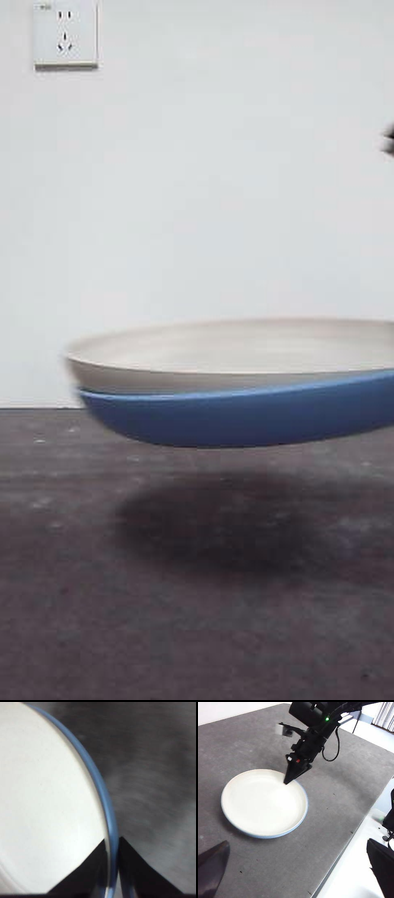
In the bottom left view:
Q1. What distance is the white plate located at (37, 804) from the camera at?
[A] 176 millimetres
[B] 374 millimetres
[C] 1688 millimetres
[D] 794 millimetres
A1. A

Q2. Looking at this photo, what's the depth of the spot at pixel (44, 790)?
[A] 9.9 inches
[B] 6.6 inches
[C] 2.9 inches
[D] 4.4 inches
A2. B

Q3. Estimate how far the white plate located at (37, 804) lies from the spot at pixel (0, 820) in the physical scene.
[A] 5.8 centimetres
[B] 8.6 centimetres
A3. A

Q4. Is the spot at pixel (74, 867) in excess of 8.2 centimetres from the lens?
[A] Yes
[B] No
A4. A

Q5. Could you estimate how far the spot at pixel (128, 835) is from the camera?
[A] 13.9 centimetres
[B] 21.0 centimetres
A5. B

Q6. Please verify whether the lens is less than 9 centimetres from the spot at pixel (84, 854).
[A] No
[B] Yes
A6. A

